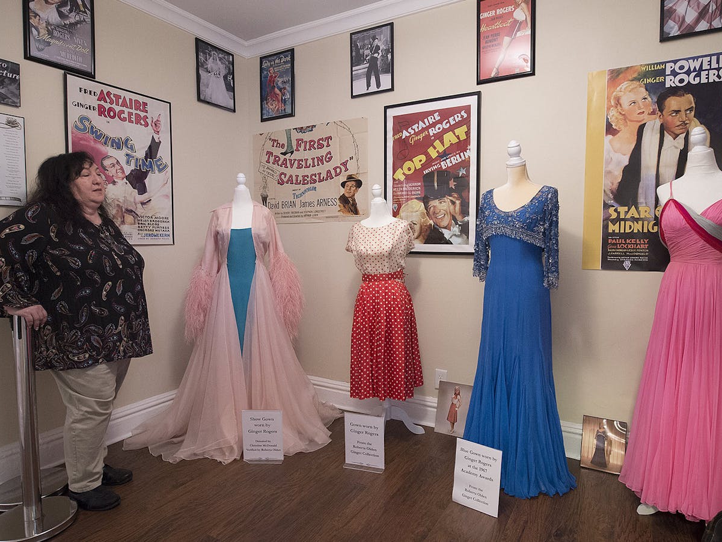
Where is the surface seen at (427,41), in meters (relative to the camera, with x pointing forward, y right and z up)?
(2.80, 0.40, 1.36)

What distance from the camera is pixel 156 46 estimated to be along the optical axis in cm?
292

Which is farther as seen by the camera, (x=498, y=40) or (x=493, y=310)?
(x=498, y=40)

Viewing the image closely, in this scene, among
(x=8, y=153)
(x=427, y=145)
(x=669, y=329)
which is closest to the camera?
(x=669, y=329)

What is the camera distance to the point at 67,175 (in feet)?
6.68

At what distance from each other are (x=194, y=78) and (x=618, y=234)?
108 inches

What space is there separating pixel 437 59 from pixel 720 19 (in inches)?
53.3

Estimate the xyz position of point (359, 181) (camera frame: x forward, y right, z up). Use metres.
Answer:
(3.10, -0.01, 0.58)

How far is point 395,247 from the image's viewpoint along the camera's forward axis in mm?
2563

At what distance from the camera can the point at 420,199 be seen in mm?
2874

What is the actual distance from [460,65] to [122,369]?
2.39m

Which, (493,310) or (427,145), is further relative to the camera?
(427,145)

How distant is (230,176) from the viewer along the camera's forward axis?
3.47 metres

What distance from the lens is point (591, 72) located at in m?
2.36

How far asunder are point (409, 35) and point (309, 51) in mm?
752

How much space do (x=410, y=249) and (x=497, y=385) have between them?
36.5 inches

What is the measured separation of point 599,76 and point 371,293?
1.59 metres

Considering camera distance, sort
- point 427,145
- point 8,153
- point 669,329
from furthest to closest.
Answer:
1. point 427,145
2. point 8,153
3. point 669,329

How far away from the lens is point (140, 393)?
2.90 meters

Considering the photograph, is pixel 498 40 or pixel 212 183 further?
pixel 212 183

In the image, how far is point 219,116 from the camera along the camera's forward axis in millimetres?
3364

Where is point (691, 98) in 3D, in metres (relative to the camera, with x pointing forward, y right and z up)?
(2.17, 1.53, 0.80)

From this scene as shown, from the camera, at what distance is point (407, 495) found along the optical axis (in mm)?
2131
